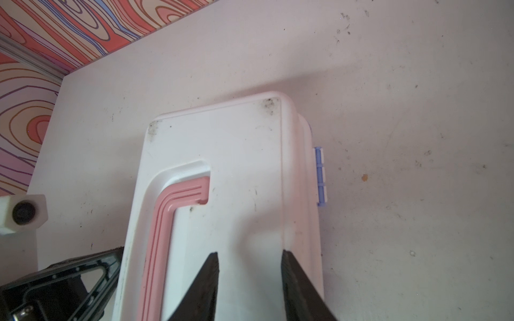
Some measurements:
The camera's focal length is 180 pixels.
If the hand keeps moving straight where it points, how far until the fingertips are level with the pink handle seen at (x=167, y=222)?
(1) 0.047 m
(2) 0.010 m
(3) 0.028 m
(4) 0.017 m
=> (1) 0.047 m
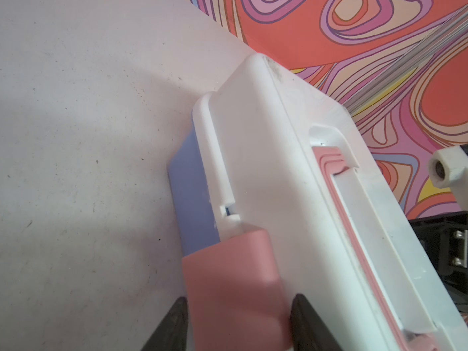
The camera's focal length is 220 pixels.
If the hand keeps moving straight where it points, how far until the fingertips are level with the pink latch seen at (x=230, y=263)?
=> 0.013 m
